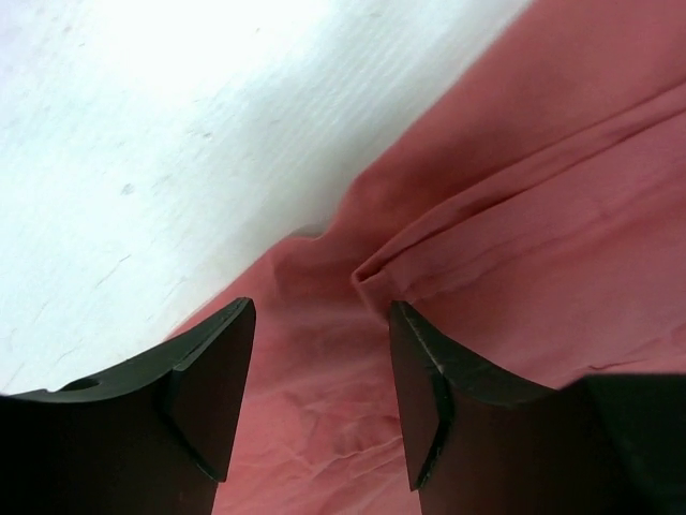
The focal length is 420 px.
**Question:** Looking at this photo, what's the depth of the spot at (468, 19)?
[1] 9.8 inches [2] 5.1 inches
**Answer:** 2

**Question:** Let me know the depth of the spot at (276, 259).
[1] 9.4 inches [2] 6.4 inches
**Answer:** 2

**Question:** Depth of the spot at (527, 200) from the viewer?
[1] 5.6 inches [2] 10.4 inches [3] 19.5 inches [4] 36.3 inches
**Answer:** 1

